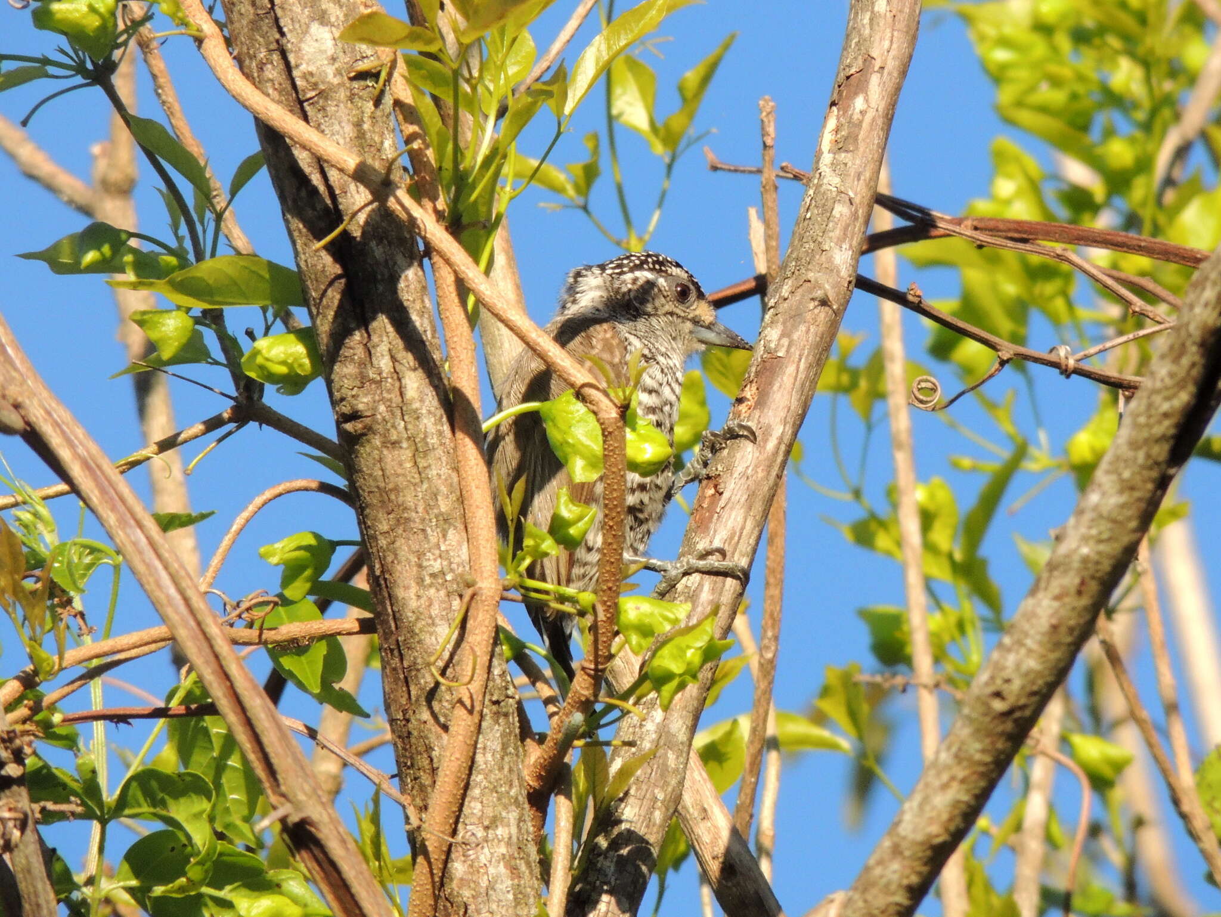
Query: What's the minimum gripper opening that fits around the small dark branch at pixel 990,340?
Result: about 0.1 inches
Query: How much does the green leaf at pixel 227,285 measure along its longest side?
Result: about 1.3 inches
